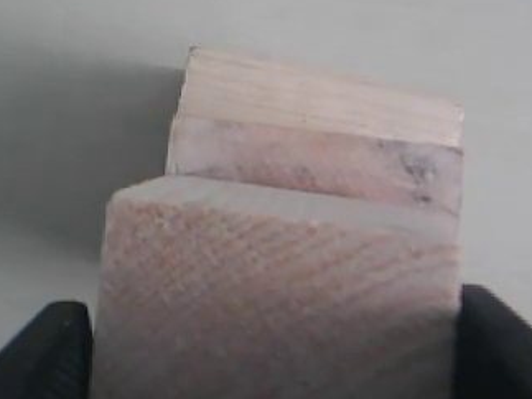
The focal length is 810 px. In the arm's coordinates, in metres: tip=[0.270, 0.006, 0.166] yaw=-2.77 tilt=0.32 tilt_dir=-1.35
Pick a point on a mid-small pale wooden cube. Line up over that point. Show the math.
Mid-small pale wooden cube: at (277, 322)
Where the gripper would land: (261, 357)
Offset right in the picture ≈ 0.000 m
Offset up in the picture ≈ 0.009 m
Picture right, in the arm's axes = (cos(yaw), sin(yaw)) = (cos(-2.77), sin(-2.77)) = (-0.932, -0.363)
Picture up, in the arm's axes = (-sin(yaw), cos(yaw)) = (0.363, -0.932)
Move = offset right × picture right + offset up × picture up = 0.000 × (-0.932, -0.363) + 0.009 × (0.363, -0.932) = (0.003, -0.008) m
Goal = tip + move = (0.270, 0.006) + (0.003, -0.008) = (0.273, -0.002) m
Length of the move = √(0.003² + (-0.008)²) = 0.009 m
Lined up to begin with (within 0.02 m)? 0.009 < 0.02, so yes
